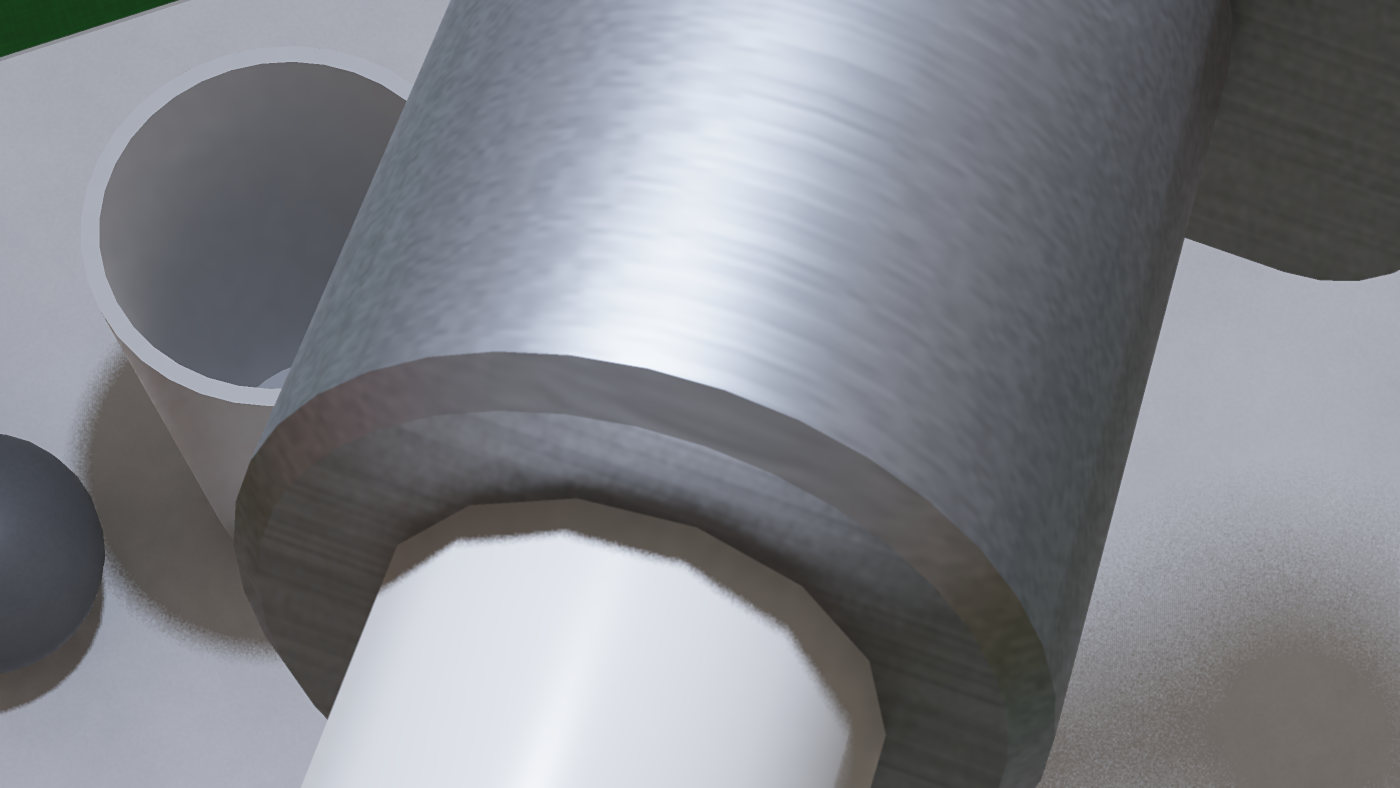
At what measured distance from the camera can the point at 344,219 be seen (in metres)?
0.726

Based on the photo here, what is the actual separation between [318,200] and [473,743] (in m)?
0.441

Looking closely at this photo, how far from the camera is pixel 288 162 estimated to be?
2.335 ft

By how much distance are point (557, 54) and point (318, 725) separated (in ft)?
1.436

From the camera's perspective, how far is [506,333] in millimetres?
297

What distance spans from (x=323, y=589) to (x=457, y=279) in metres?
0.030

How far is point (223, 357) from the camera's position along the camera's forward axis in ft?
2.458

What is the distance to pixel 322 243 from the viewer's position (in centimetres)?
73.4

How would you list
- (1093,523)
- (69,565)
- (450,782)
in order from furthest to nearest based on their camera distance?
(69,565) → (1093,523) → (450,782)

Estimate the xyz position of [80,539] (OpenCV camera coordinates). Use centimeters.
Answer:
(-10.8, 2.5, 72.4)

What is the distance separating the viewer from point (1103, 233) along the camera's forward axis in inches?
12.70

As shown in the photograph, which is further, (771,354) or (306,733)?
(306,733)

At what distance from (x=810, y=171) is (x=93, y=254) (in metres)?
0.380

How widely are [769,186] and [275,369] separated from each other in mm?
469

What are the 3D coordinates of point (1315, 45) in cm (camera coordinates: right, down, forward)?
(5.3, -3.0, 35.9)

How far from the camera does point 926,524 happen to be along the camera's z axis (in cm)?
29.6

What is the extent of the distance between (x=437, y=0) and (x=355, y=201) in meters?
0.096

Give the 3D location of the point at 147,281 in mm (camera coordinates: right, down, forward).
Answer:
(-94, -19, 705)

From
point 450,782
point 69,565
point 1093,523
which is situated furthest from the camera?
point 69,565

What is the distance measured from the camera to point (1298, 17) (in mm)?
357

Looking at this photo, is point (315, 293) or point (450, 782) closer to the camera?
point (450, 782)

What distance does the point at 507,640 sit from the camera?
0.294m
